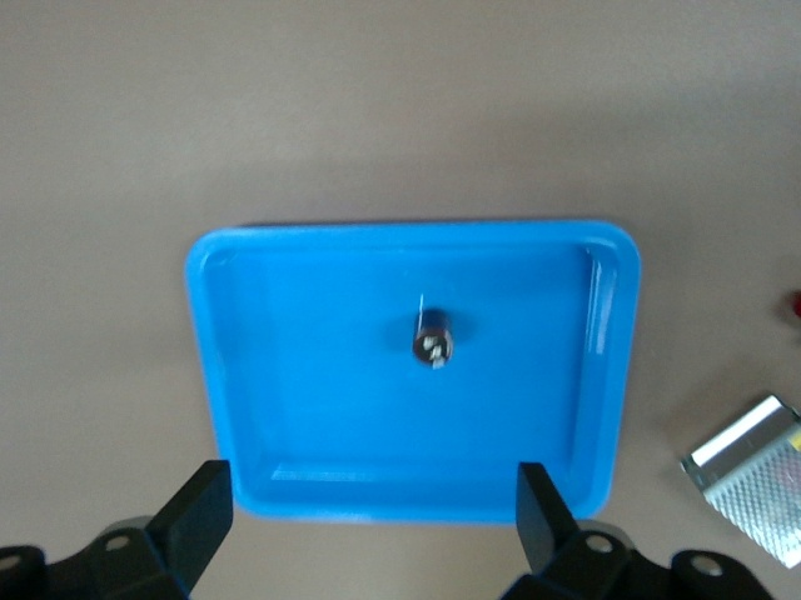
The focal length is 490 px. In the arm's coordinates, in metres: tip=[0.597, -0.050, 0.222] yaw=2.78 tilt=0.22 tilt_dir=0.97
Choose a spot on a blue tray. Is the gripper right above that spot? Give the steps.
Blue tray: at (338, 428)
Going straight down, the gripper lands at: (406, 295)
Offset right in the picture ≈ -0.063 m
Offset up in the picture ≈ -0.124 m
Picture right, in the arm's axes = (cos(yaw), sin(yaw)) = (cos(2.78), sin(2.78)) = (-0.935, 0.354)
Picture up, in the arm's axes = (-sin(yaw), cos(yaw)) = (-0.354, -0.935)
Move = offset right * picture right + offset up * picture up = -0.063 * (-0.935, 0.354) + (-0.124) * (-0.354, -0.935) = (0.103, 0.094) m
New position = tip + move = (0.597, -0.050) + (0.103, 0.094) = (0.700, 0.044) m
Distance to move = sqrt(0.103^2 + 0.094^2) = 0.139 m
Lined up (within 0.02 m)? 0.139 >= 0.02, so no
